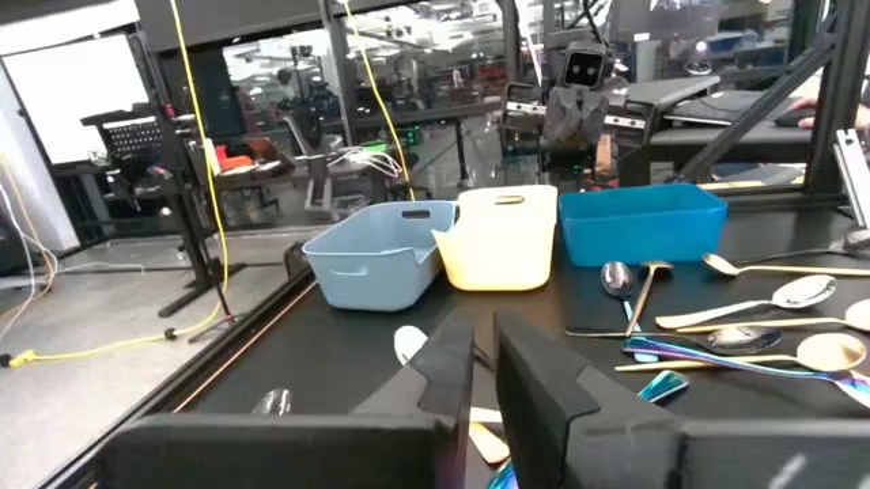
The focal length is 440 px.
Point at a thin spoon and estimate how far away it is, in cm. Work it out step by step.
Position in the image: (810, 290)
Opposite edges: (672, 328), (835, 284)
Apparent size = √((835 − 672)² + (328 − 284)²) = 169 px
Actual size ≈ 15.6 cm
Distance from the camera = focal length × actual size / apparent size = 440 × 15.6 / 169 = 40.6 cm
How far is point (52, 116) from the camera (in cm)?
356.8
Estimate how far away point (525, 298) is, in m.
0.503
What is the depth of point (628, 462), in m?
0.044
